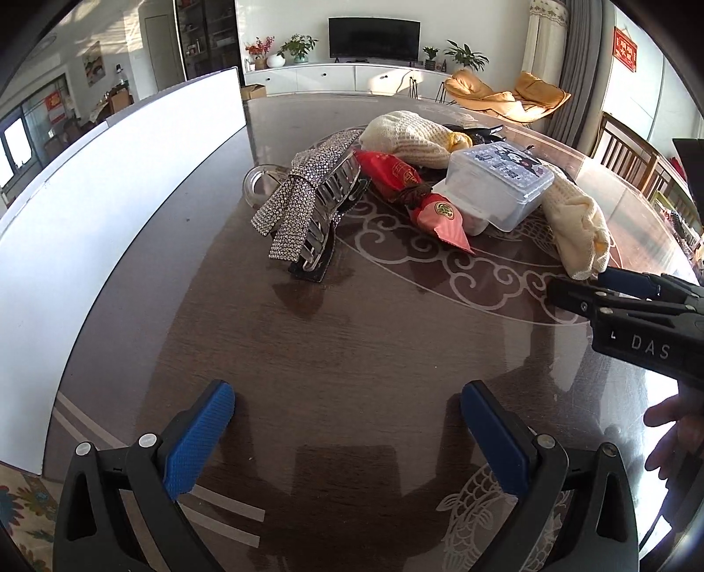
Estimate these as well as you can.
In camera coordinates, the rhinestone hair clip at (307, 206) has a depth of 12.9cm.
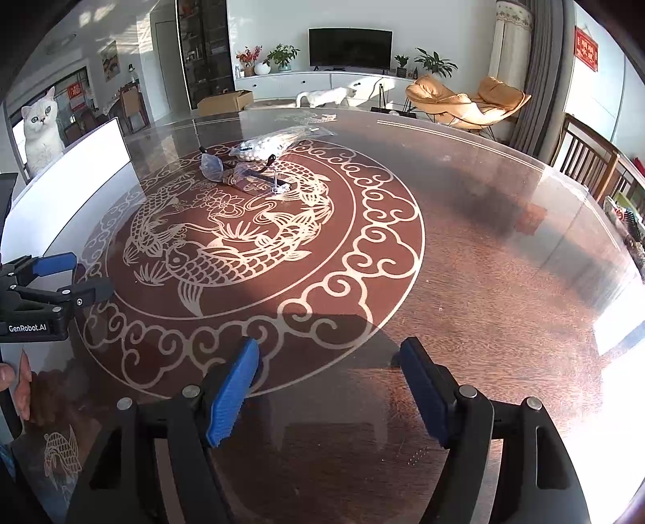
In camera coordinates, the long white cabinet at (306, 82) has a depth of 209.5cm.
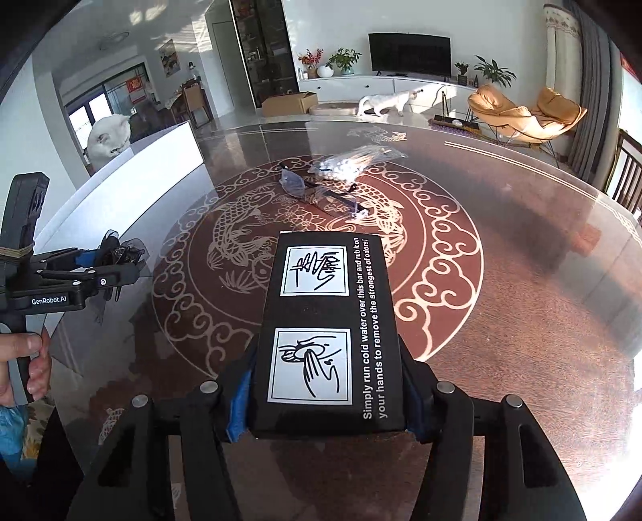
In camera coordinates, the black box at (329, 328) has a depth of 9.8cm.
